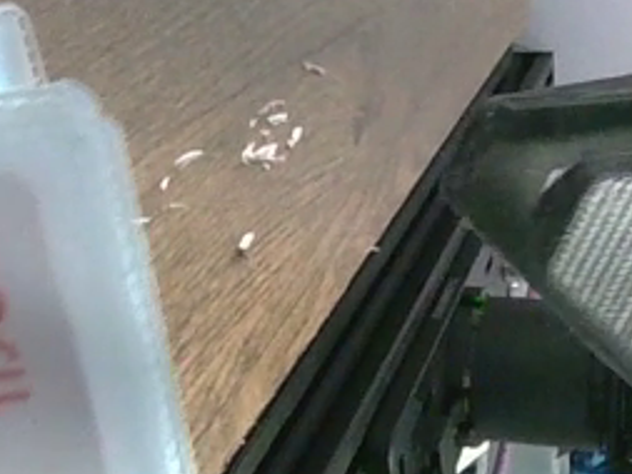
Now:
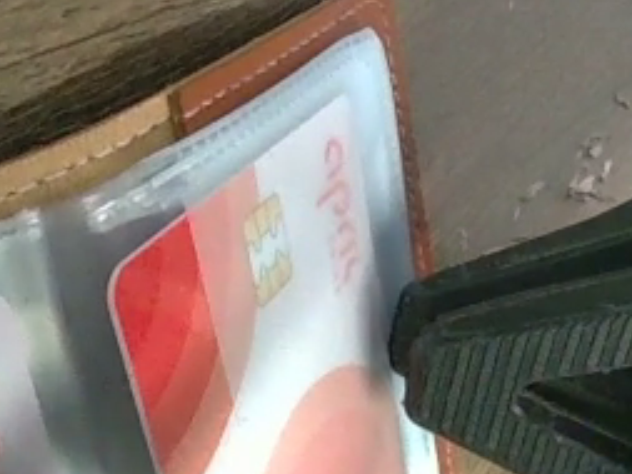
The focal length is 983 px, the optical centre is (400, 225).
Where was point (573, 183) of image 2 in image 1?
[246, 151]
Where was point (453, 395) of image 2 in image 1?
moved
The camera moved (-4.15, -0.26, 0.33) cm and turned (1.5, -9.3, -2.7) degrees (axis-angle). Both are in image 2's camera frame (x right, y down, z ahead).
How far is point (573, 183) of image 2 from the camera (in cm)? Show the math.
Match in image 1: (246, 151)
Lens distortion: small
Without the rotation = (246, 151) rotated by (-1.5, 9.3, 2.7) degrees = (410, 174)
Shift in x = 410 - 573 = -163 px
Pixels from centre = 410 - 400 = 10 px
Depth = (focal length * move right - pixels from centre * move ahead) / shift = (983 * (-4.15) - 10 * 0.33) / (-163) = (-4079.45 - 3.3) / (-163) = -4082.75 / (-163) = 25.0 cm
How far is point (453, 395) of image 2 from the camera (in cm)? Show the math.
Match in image 1: it moved, so can't triangulate
Estimated depth: about 13.6 cm
